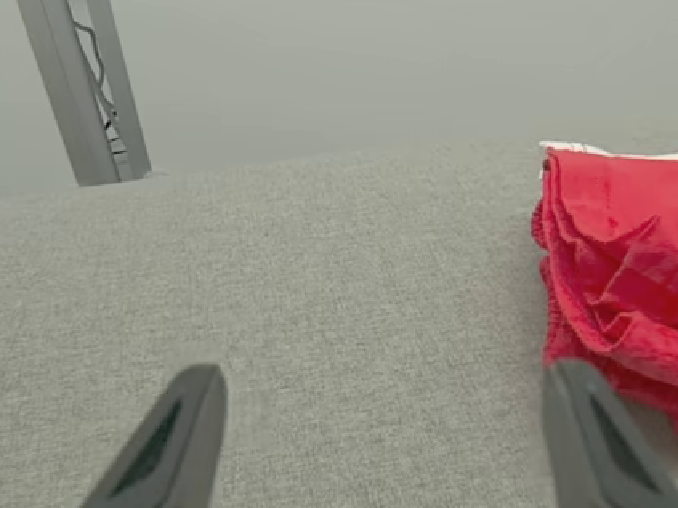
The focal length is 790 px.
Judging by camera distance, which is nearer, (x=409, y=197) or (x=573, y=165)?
(x=573, y=165)

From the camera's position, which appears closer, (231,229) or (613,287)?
(613,287)

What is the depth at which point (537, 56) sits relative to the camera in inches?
28.49

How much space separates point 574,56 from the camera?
727 mm

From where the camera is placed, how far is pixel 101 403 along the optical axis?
0.251 m

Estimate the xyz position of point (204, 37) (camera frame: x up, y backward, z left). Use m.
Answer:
(0.180, -0.684, 0.113)

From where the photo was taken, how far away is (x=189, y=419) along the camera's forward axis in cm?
9.3

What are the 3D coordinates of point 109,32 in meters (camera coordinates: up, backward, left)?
(0.181, -0.675, 0.188)

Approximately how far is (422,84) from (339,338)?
49.4 cm

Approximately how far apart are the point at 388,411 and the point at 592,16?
1.895 ft

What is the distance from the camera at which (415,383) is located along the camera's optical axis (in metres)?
0.248

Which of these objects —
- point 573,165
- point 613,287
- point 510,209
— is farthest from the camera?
point 510,209

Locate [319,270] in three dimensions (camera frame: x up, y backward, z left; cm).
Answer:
(-0.6, -31.5, 0.8)

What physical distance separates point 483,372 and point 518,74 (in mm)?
533

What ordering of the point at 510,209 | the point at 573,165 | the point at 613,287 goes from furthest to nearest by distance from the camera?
the point at 510,209, the point at 573,165, the point at 613,287

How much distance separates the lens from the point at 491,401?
0.783 feet

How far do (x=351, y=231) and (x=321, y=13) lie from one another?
15.45 inches

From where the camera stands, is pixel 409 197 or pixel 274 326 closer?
pixel 274 326

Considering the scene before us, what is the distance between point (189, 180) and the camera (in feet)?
1.402

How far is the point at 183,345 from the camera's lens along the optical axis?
0.902 feet

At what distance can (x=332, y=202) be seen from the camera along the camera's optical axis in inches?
14.75

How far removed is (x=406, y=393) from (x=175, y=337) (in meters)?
0.088

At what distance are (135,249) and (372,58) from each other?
41.5cm
